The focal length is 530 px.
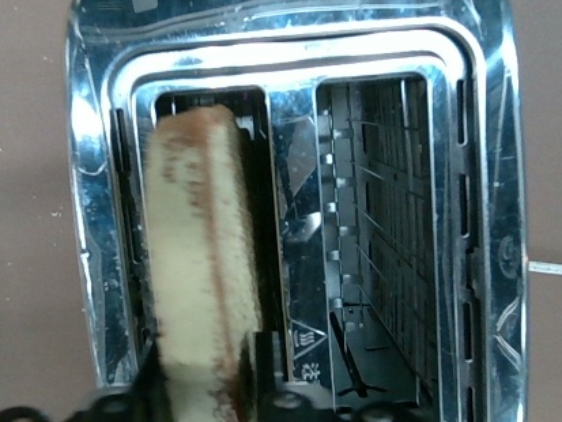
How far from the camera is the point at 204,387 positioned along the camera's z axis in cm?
14.9

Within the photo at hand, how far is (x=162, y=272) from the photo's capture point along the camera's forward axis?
0.150 metres

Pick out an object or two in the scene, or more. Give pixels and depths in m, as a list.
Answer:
- toast [203, 263]: 0.149 m

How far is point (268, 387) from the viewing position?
13.1cm

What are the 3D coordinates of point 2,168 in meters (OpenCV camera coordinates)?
(-0.188, -0.029, 0.341)

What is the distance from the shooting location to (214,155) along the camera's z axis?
15.0 cm

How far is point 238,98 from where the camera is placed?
17.6 centimetres

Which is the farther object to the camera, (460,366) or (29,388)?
(29,388)

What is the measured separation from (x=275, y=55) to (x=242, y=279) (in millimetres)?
70

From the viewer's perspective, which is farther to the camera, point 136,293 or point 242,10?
point 136,293

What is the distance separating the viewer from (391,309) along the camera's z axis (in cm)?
25.8

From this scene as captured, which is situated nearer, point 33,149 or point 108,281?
point 108,281

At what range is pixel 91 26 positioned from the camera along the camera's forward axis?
16.0cm

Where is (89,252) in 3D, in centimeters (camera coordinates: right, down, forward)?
(-6.6, 1.4, 17.8)

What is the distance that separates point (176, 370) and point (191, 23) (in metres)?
0.103

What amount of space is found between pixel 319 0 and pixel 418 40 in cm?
3.4

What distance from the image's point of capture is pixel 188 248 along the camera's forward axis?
0.149 meters

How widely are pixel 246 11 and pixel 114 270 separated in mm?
96
